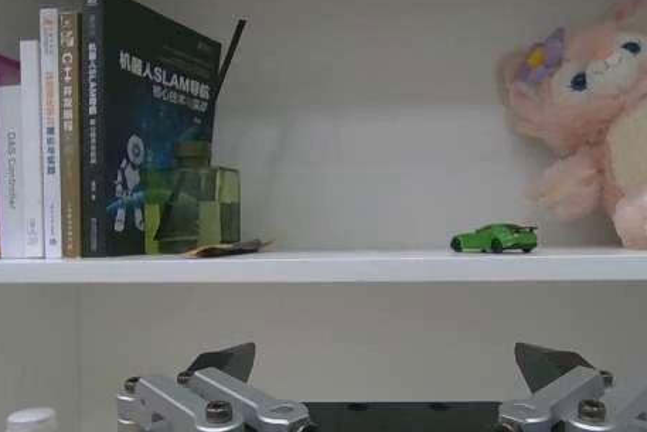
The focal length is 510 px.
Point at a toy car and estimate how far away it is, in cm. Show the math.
Location: (494, 238)
Edges: (452, 237), (537, 237)
Apparent size = 537 − 452 = 85 px
Actual size ≈ 7.6 cm
Depth = focal length × actual size / apparent size = 510 × 7.6 / 85 = 45.6 cm
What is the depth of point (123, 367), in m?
0.712
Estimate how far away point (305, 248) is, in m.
0.671
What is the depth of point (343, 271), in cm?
42.4
